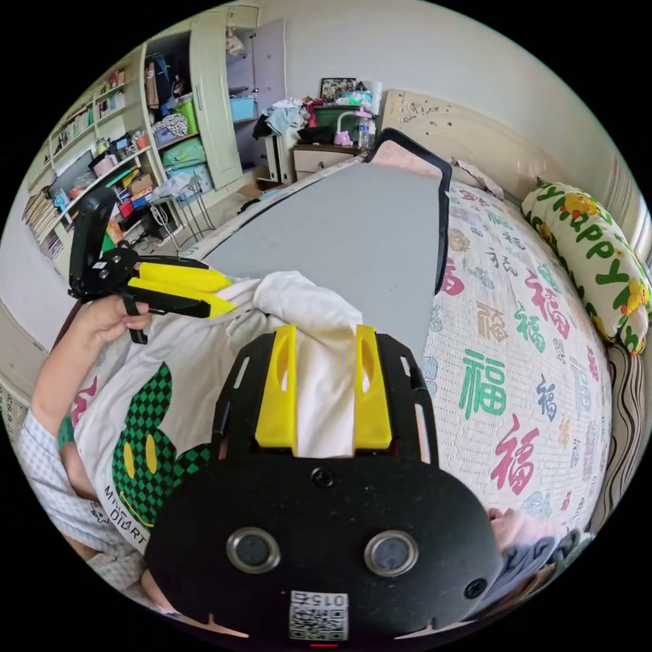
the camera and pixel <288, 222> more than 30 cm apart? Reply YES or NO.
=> YES
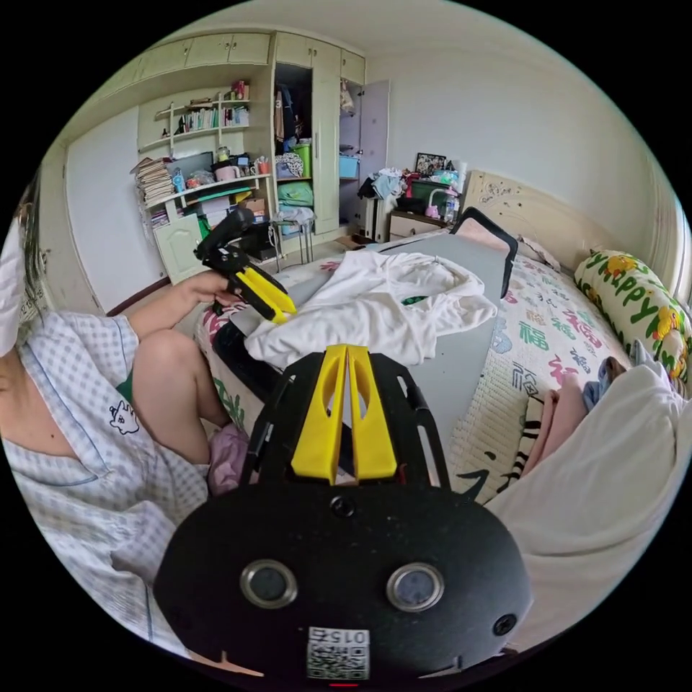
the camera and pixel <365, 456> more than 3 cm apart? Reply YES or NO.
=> YES
